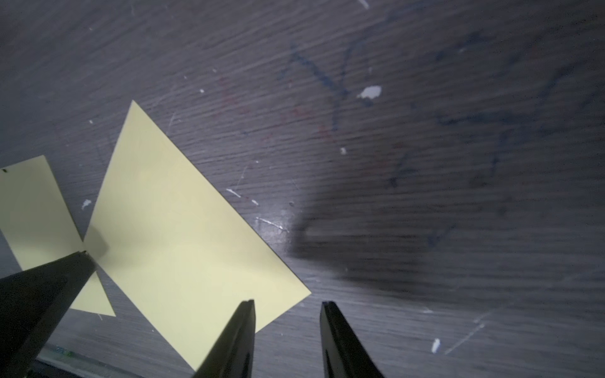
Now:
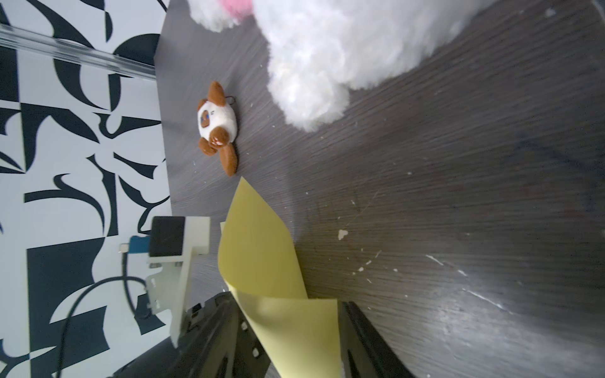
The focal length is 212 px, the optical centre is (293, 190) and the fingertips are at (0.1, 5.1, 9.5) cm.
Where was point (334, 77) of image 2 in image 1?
out of view
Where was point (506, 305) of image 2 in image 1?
[285, 225]
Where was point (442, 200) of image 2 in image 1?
[235, 125]
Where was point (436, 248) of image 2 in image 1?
[234, 180]
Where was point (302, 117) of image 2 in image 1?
out of view
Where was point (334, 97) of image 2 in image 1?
out of view
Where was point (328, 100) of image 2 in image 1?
out of view
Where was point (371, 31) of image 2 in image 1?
out of view
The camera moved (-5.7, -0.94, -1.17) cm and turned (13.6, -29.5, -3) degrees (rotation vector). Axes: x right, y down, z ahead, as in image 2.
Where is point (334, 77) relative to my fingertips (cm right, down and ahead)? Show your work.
In image 1: out of view, so can't triangulate
Depth ≈ 9.9 cm
Right of the camera ≈ 1.9 cm
Down from the camera ≈ -4.9 cm
Offset = (right, down, depth) − fingertips = (1.9, -4.9, 9.9) − (0.1, 5.1, 9.5) = (1.8, -10.0, 0.4) cm
Between the fingers? no
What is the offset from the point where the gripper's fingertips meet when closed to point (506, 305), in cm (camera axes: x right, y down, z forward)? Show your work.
In image 1: (285, 225)
Lens distortion: small
With the camera's turn undone = (285, 225) rotated by (-13.6, 29.5, 3) degrees = (403, 292)
Parallax in x = 403 − 506 = -103 px
Pixels from centre = 403 − 293 = 110 px
Depth = (focal length × move right − pixels from centre × move ahead) / parallax = (212 × (-5.7) − 110 × (-1.17)) / (-103) = (-1208.4 − (-128.7)) / (-103) = -1079.7 / (-103) = 10.5 cm
Right of the camera ≈ 10.6 cm
Down from the camera ≈ 5.3 cm
Offset = (right, down, depth) − fingertips = (10.6, 5.3, 10.5) − (0.1, 5.1, 9.5) = (10.5, 0.2, 1.0) cm
Between the fingers? no
